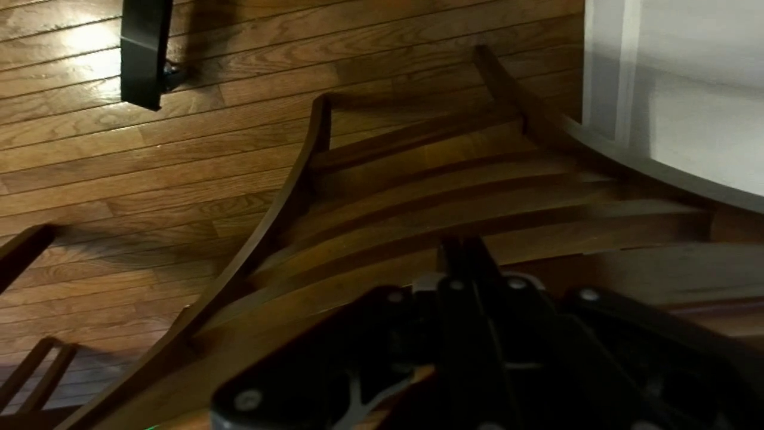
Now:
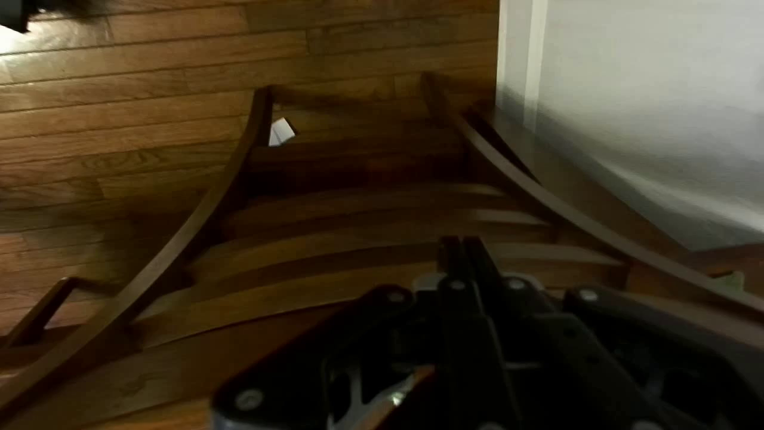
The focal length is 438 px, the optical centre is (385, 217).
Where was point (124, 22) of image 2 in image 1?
[232, 87]
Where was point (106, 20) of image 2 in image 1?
[218, 87]
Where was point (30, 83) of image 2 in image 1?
[158, 146]
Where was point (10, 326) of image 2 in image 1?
[147, 346]
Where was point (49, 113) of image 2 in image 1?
[173, 169]
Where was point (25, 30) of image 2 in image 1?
[158, 107]
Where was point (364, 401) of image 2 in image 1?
on the gripper
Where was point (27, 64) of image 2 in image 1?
[156, 130]
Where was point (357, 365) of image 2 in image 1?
on the gripper
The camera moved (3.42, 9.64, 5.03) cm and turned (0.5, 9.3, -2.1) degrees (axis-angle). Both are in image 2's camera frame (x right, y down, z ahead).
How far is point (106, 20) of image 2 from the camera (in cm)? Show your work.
Same point in image 1: (218, 87)
Lens distortion: small
Without the rotation = (218, 87) rotated by (-0.5, -9.3, 2.1) degrees = (136, 73)
Shift in y = 73 − 20 = 53 px
Pixels from centre = 73 − 217 = -144 px
Depth = (focal length × move down − pixels from centre × move ahead) / shift = (438 × 9.64 − (-144) × 5.03) / 53 = (4222.32 − (-724.32)) / 53 = 4946.64 / 53 = 93.3 cm
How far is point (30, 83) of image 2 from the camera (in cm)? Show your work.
Same point in image 1: (158, 146)
Lens distortion: small
Without the rotation = (158, 146) rotated by (-0.5, -9.3, 2.1) degrees = (62, 132)
Shift in y = 132 − 83 = 49 px
Pixels from centre = 132 − 217 = -85 px
Depth = (focal length × move down − pixels from centre × move ahead) / shift = (438 × 9.64 − (-85) × 5.03) / 49 = (4222.32 − (-427.55)) / 49 = 4649.87 / 49 = 94.9 cm
